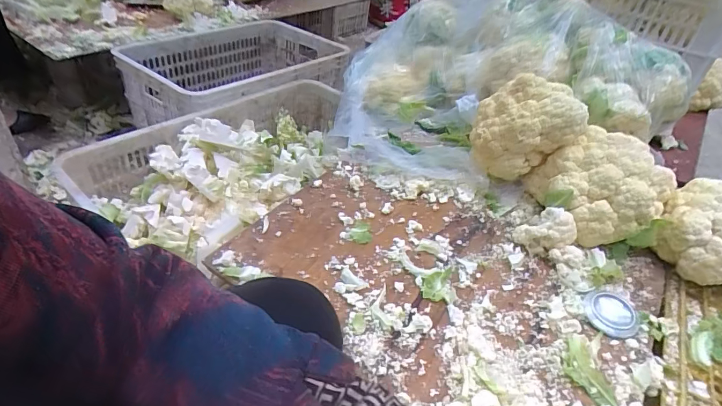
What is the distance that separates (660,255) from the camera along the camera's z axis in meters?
0.613

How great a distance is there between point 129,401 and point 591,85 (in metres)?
0.778

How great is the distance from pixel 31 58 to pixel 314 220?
121.8 centimetres

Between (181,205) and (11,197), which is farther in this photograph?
(181,205)

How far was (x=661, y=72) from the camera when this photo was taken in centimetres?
72.2

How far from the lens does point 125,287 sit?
0.792 feet

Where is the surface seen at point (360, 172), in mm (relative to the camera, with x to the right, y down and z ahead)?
(-1, -51, 719)

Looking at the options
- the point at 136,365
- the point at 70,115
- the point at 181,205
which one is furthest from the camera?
the point at 70,115

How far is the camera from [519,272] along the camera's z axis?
0.569 meters

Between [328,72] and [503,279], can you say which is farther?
[328,72]

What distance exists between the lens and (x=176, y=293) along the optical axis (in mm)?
264

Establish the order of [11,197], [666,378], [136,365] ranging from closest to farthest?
[11,197], [136,365], [666,378]

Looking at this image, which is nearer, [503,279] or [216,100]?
[503,279]

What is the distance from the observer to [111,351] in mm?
235

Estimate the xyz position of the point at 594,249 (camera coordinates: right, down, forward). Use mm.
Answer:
(335, 66, 607)

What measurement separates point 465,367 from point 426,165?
338 millimetres

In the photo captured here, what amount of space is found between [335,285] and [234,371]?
28.1cm

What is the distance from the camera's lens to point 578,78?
71.9 cm

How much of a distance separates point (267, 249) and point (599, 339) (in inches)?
16.55

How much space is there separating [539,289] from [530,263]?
0.044m

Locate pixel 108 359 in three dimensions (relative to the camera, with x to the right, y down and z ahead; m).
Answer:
(-0.141, 0.087, 0.236)

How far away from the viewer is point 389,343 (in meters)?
0.470

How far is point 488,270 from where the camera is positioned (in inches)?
22.50
